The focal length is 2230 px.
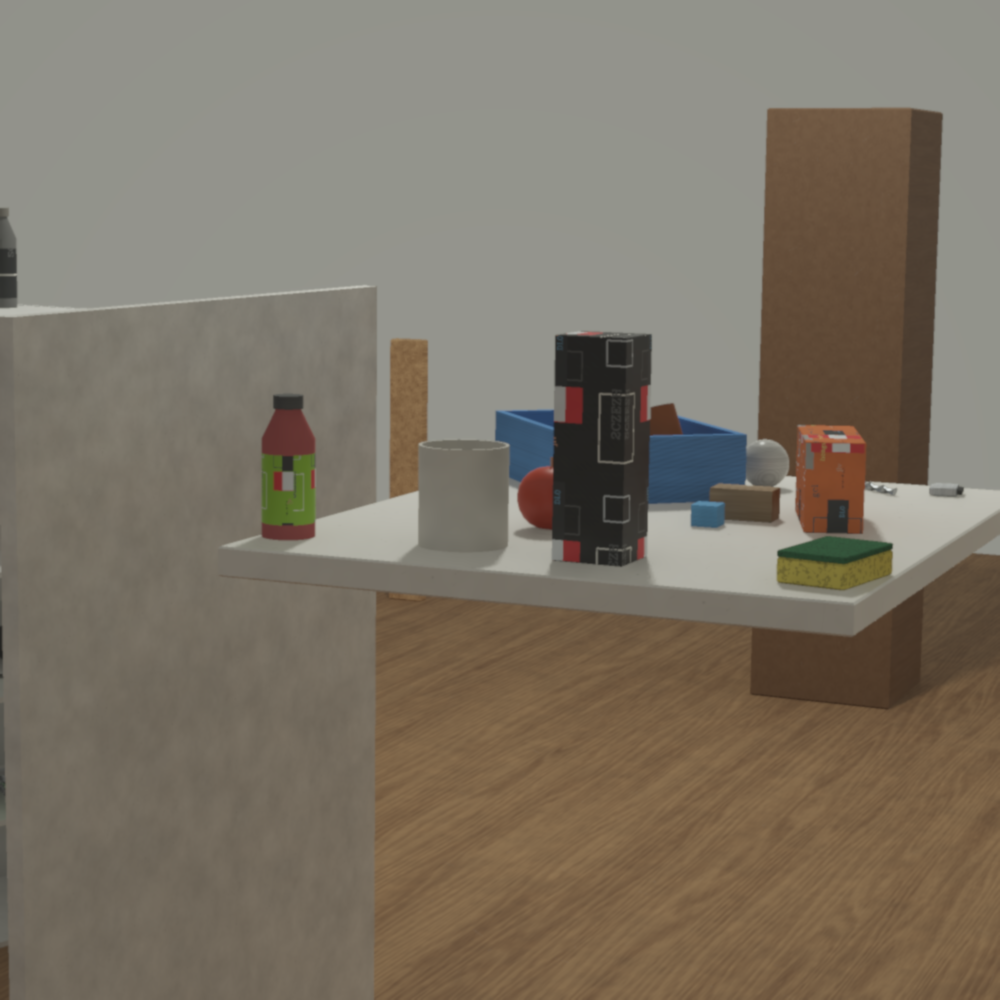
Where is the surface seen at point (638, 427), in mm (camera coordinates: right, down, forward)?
(129, -68, 2079)

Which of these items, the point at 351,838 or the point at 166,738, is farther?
the point at 351,838

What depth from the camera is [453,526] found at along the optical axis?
213.4 centimetres

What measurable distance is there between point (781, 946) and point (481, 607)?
8.762 feet

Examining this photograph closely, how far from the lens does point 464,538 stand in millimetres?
2135

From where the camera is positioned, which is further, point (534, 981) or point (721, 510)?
point (534, 981)

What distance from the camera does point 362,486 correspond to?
2.92 meters

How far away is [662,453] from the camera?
246.8 centimetres

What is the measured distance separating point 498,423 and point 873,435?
2.21 meters

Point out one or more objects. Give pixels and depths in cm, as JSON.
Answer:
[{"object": "ball", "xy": [766, 463], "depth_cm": 258.0}]

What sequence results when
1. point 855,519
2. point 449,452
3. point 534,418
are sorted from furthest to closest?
point 534,418, point 855,519, point 449,452

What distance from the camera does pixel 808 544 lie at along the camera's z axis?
2.02 m

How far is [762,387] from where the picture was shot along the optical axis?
15.941 ft

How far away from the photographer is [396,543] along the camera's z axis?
218.4 cm

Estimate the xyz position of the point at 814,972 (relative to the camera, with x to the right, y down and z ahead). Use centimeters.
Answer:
(45.5, 68.3, 322.4)

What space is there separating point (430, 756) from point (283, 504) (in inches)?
89.34

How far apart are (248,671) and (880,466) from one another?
2.39 m

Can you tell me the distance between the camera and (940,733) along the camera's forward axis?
463.5 centimetres
